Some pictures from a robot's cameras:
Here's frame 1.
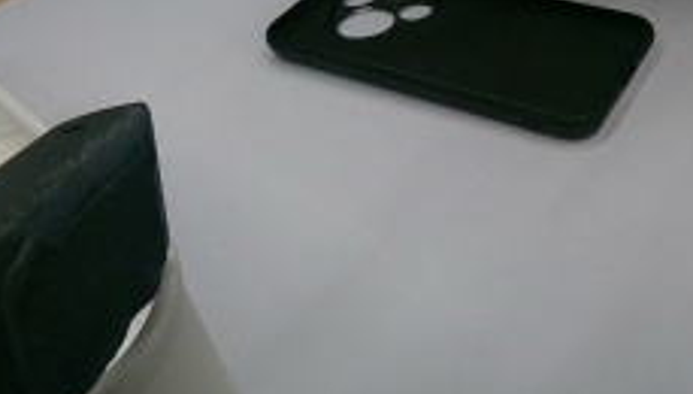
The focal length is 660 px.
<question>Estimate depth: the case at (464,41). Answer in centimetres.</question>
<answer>29.5 cm</answer>
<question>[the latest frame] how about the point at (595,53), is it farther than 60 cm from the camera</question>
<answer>no</answer>
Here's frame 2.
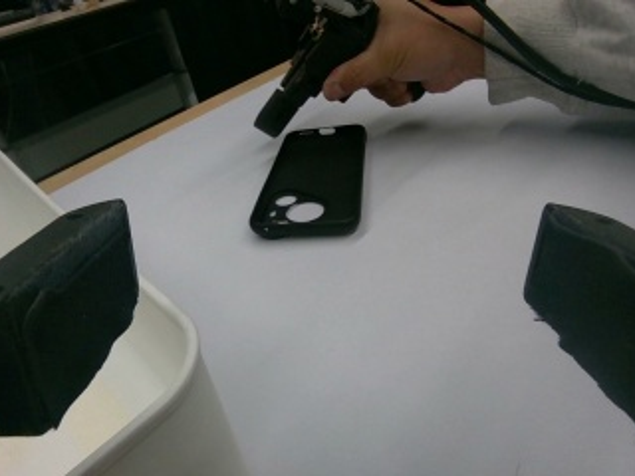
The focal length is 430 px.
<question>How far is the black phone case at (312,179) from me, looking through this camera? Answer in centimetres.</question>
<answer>35.9 cm</answer>
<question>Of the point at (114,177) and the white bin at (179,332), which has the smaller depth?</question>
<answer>the white bin at (179,332)</answer>
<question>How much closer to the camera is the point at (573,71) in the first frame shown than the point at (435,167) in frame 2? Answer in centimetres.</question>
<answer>8.5 cm</answer>
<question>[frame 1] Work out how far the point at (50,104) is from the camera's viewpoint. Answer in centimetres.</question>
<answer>33.2 cm</answer>
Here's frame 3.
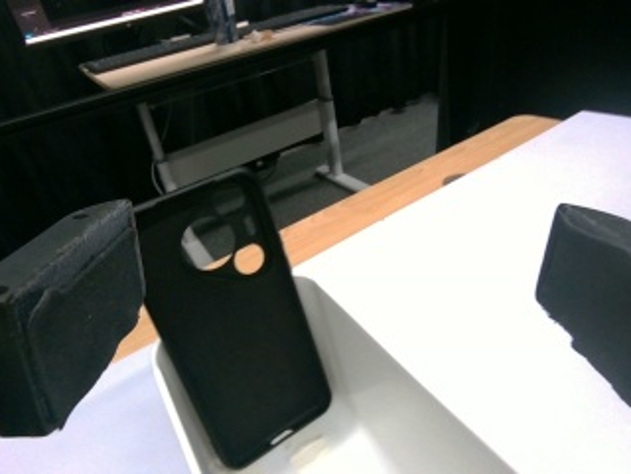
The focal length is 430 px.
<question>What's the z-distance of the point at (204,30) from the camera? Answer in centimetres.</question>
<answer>147.4 cm</answer>
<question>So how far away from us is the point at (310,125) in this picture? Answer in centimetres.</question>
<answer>189.3 cm</answer>
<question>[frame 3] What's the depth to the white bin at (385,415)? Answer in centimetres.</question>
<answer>22.8 cm</answer>
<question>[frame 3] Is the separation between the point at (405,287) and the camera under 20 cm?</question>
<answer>no</answer>
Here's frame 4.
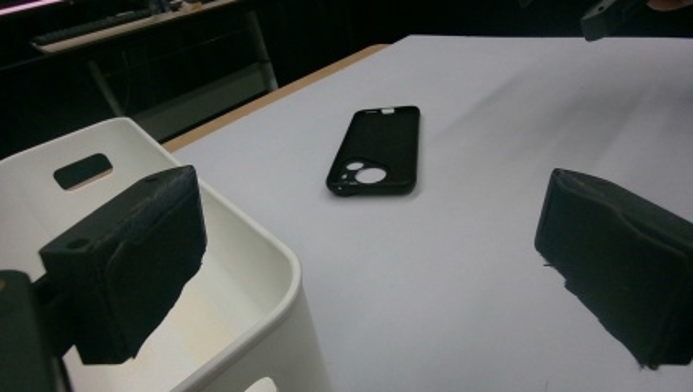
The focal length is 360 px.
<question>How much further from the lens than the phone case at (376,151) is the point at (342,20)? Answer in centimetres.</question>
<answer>220.4 cm</answer>
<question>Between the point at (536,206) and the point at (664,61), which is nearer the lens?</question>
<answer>the point at (536,206)</answer>
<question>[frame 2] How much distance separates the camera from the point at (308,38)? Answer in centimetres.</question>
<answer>35.9 cm</answer>
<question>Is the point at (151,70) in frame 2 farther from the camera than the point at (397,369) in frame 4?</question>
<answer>yes</answer>
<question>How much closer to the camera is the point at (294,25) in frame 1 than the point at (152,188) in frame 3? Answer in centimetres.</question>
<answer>171.3 cm</answer>
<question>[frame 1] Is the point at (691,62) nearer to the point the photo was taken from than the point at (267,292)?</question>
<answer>no</answer>
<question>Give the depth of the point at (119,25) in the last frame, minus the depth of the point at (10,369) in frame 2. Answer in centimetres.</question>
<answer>121.7 cm</answer>
